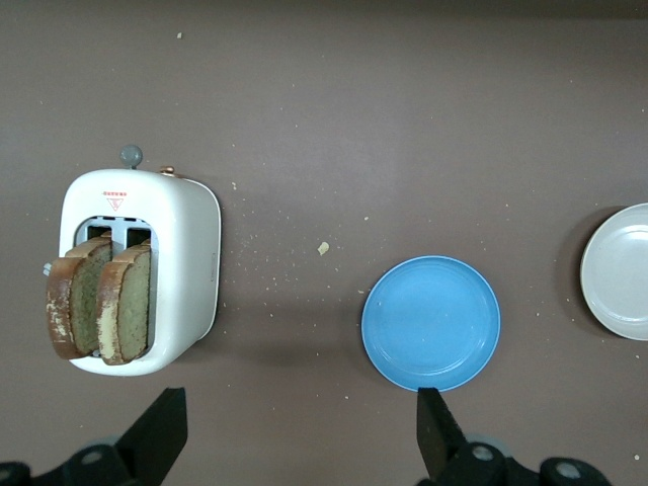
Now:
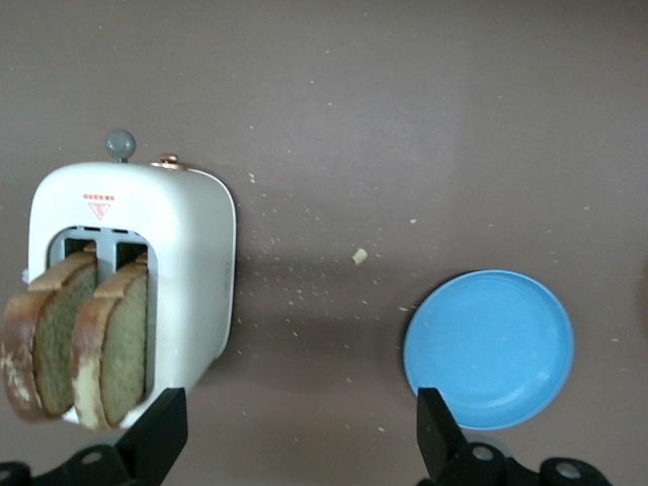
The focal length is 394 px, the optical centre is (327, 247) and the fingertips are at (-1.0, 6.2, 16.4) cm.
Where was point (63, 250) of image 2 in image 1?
[86, 235]
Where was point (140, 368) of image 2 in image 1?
[143, 325]
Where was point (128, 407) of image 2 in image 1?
[135, 353]
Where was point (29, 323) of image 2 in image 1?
[67, 278]
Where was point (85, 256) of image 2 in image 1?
[103, 239]
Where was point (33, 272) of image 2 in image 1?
[65, 249]
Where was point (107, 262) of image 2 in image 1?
[120, 244]
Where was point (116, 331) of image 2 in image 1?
[128, 288]
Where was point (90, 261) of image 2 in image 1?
[107, 243]
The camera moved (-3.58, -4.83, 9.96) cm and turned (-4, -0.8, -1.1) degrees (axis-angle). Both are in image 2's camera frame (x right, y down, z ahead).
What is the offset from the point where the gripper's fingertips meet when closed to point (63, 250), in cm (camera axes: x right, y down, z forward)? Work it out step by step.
In image 1: (86, 235)
Lens distortion: small
Without the rotation = (86, 235) rotated by (4, 0.8, 1.1) degrees = (93, 203)
Parallax in y = 203 - 250 = -47 px
Pixels from centre = 203 - 247 = -44 px
Depth = (focal length × move down - pixels from centre × move ahead) / parallax = (394 × (-4.83) - (-44) × 9.96) / (-47) = (-1903.02 - (-438.24)) / (-47) = -1464.78 / (-47) = 31.2 cm
Right of the camera ≈ -21.3 cm
Down from the camera ≈ 0.3 cm
From the fingertips = (right, down, depth) - fingertips = (-21.3, 0.3, 31.2) - (-1.0, 6.2, 16.4) = (-20.3, -5.9, 14.8) cm
Between the fingers? no
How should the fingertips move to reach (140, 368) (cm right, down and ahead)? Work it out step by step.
In image 1: (143, 325)
Lens distortion: small
Without the rotation = (143, 325) rotated by (4, 0.8, 1.1) degrees = (150, 293)
Parallax in y = 293 - 368 = -75 px
Pixels from centre = 293 - 247 = 46 px
Depth = (focal length × move down - pixels from centre × move ahead) / parallax = (394 × (-4.83) - 46 × 9.96) / (-75) = (-1903.02 - 458.16) / (-75) = -2361.18 / (-75) = 31.5 cm
Right of the camera ≈ -15.2 cm
Down from the camera ≈ 9.8 cm
From the fingertips = (right, down, depth) - fingertips = (-15.2, 9.8, 31.5) - (-1.0, 6.2, 16.4) = (-14.2, 3.6, 15.1) cm
Between the fingers? no
